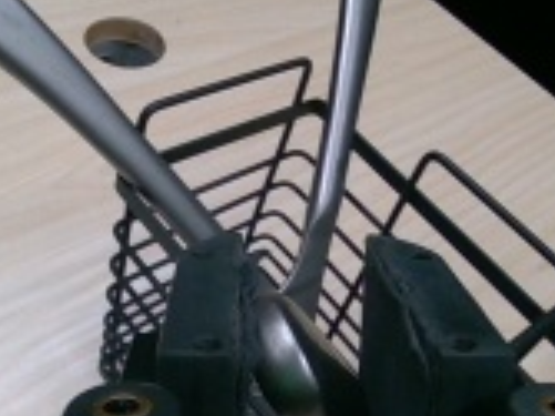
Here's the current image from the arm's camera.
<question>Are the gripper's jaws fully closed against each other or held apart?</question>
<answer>The gripper's jaws are held apart.</answer>
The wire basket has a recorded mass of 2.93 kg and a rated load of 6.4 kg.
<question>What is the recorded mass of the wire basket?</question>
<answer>2.93 kg</answer>
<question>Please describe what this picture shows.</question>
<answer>The picture shows two dark gripper jaws above a black wire basket holding shiny metal utensils, on a pale wood-grain surface with a round hole in it.</answer>
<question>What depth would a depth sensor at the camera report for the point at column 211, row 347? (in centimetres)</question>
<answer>Roughly 7.8 cm from the viewpoint.</answer>
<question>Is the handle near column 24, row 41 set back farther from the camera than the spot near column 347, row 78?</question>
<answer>No.</answer>
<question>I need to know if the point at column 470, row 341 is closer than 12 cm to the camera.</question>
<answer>Yes.</answer>
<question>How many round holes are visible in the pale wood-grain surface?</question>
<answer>There is one round hole visible in the surface.</answer>
